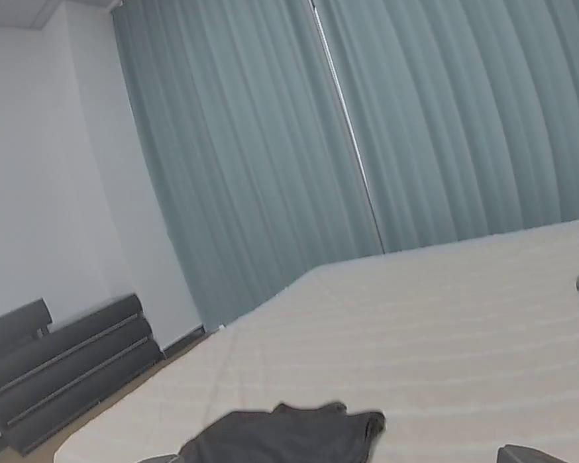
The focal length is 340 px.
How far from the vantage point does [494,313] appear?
0.660 m

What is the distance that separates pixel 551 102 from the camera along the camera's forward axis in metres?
1.377

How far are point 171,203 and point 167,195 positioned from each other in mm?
75

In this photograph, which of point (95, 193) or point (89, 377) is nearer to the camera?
point (89, 377)

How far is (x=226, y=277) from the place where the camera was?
2.587 metres

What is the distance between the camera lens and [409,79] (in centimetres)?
169.2

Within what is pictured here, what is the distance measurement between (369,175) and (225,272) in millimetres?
1302

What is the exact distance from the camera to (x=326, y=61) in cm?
188.8

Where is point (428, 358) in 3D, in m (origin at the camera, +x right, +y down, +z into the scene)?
(0.261, 0.234, 0.579)

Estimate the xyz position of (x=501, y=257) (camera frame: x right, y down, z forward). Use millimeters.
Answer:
(710, 70, 1023)

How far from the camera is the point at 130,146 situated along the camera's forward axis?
2.596 m

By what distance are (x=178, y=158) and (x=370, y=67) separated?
150.7 cm

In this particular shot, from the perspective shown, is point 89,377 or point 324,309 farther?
point 89,377

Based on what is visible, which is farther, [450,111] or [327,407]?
[450,111]

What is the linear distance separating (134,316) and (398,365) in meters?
2.216

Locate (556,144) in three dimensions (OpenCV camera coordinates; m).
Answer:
(1.302, -0.485, 1.406)

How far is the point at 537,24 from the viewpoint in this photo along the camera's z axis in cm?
132.5

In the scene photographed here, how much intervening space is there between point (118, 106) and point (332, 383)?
2758 mm

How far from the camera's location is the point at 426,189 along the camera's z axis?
1767 mm

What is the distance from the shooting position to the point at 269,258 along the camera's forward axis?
2357 mm

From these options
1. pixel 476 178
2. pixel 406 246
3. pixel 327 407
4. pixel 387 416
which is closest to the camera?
pixel 387 416

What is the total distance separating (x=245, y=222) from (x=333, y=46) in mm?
1241

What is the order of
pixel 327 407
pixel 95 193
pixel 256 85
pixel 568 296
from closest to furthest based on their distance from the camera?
pixel 327 407 < pixel 568 296 < pixel 256 85 < pixel 95 193
